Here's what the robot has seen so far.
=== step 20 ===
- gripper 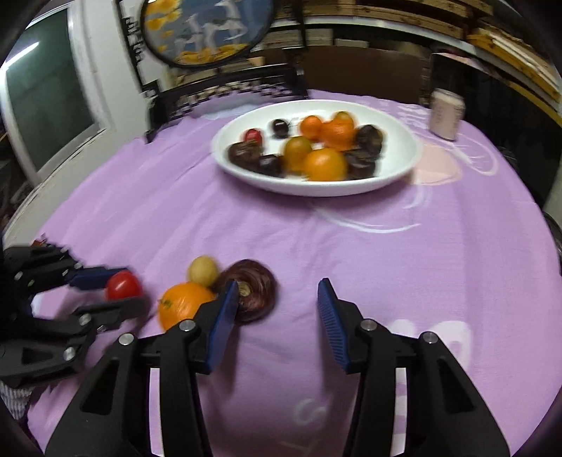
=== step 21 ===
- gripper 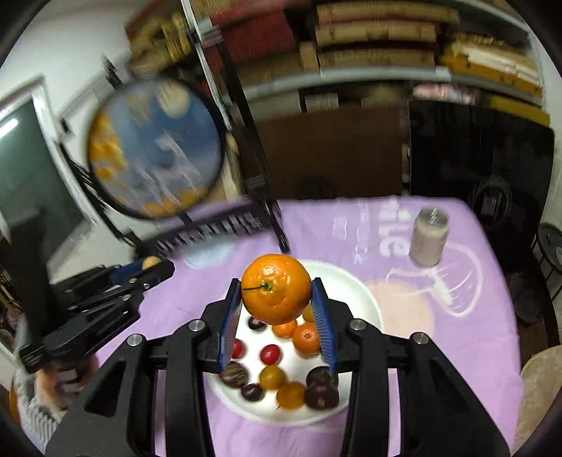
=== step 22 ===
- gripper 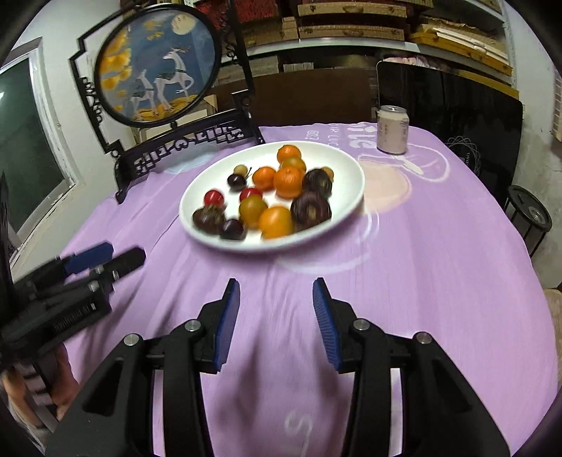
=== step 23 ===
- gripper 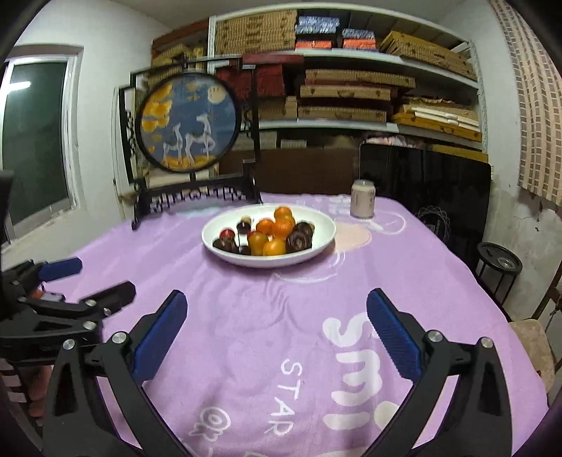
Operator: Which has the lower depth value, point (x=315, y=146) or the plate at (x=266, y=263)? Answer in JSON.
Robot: {"answer": "plate at (x=266, y=263)"}
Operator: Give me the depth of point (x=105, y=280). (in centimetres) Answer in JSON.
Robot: {"answer_cm": 29.1}
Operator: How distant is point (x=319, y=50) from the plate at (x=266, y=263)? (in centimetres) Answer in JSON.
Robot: {"answer_cm": 130.0}
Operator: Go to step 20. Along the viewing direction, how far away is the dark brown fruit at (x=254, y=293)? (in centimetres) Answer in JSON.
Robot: {"answer_cm": 12.5}
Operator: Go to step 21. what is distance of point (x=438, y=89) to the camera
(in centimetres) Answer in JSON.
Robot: {"answer_cm": 61.4}
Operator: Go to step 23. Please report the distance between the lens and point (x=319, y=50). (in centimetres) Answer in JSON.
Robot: {"answer_cm": 93.4}
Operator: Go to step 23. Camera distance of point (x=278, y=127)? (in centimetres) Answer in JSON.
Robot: {"answer_cm": 120.5}
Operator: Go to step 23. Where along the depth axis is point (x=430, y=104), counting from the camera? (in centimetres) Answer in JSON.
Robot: {"answer_cm": 99.2}
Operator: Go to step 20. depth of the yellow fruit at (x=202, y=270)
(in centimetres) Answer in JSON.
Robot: {"answer_cm": 13.6}
